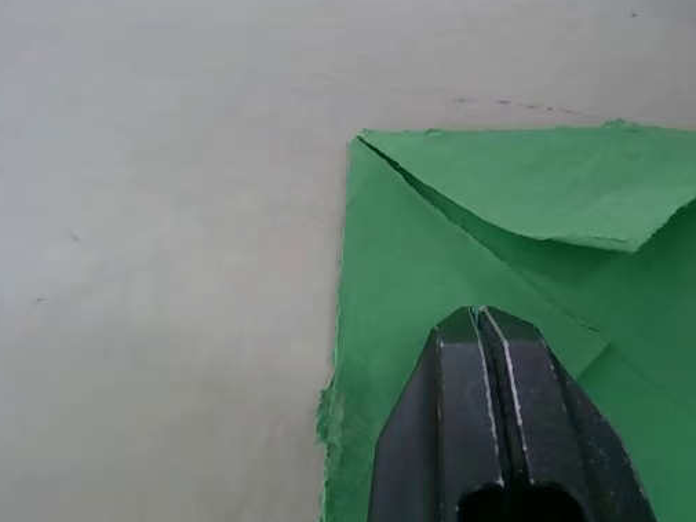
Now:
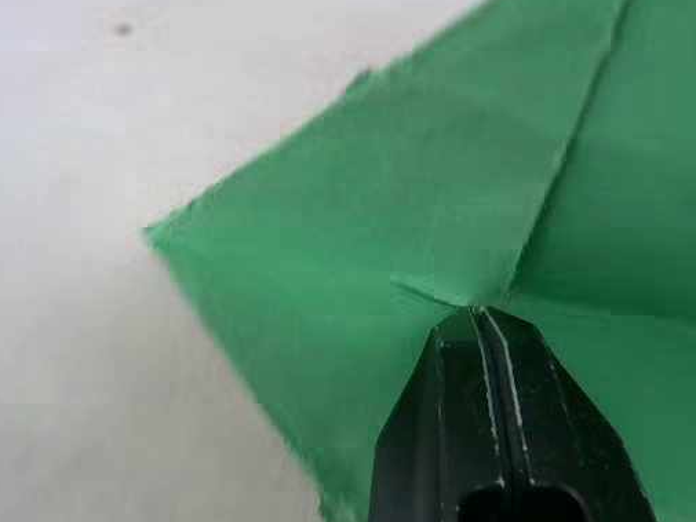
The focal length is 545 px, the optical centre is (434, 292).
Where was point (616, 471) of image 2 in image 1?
on the gripper
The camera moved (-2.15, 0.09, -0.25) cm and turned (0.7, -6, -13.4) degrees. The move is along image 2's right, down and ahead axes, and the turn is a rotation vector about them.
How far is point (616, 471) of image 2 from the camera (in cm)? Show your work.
In image 1: it moves with the camera, so can't triangulate
Estimated depth: about 6.2 cm
